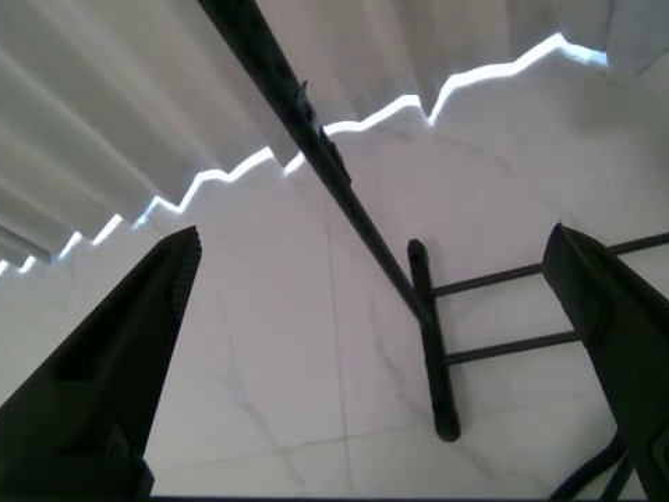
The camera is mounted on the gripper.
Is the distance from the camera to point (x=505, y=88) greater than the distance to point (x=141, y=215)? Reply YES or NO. NO
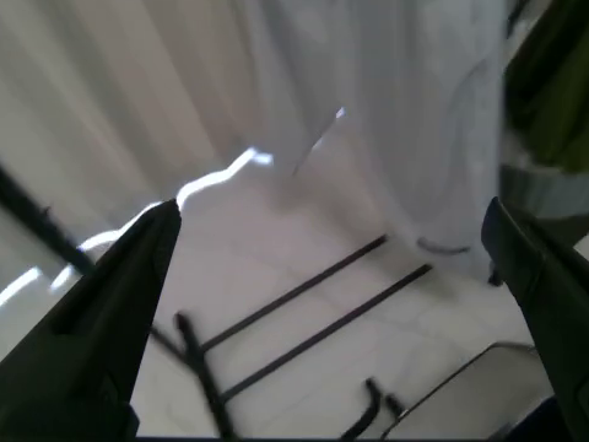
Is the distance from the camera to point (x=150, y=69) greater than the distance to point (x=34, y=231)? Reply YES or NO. YES
